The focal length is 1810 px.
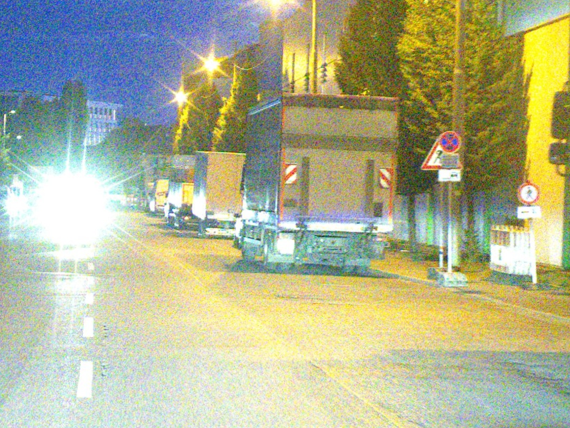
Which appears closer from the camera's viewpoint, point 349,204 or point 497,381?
point 497,381

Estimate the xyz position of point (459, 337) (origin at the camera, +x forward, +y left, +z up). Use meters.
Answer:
(20.30, -1.96, -1.37)

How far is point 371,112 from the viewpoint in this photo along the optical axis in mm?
39372

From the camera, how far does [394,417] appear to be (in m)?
12.9

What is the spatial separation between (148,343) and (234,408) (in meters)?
5.42

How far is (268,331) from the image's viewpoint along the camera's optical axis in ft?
67.1

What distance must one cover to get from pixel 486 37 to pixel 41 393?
31282 millimetres

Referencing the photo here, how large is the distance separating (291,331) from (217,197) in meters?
49.8

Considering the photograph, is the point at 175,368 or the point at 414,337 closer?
the point at 175,368

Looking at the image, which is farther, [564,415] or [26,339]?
[26,339]

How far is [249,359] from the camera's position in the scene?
1721 cm

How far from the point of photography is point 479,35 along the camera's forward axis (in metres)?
40.3

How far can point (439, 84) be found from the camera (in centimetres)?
4477

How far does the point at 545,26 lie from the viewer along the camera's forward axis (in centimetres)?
4514

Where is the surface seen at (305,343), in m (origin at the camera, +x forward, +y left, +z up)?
(18.97, -0.22, -1.34)

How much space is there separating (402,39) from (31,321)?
32.1 meters

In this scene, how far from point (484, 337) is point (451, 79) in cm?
2433

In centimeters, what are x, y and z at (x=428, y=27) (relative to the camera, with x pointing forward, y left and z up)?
(4462, -351, 455)

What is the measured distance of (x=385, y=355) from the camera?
18.0m

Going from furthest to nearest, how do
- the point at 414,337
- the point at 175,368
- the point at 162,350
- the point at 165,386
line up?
the point at 414,337 → the point at 162,350 → the point at 175,368 → the point at 165,386

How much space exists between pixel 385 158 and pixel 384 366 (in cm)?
2287

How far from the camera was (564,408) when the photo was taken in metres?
13.7

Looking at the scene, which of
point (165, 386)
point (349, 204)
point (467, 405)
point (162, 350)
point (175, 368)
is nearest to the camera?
point (467, 405)
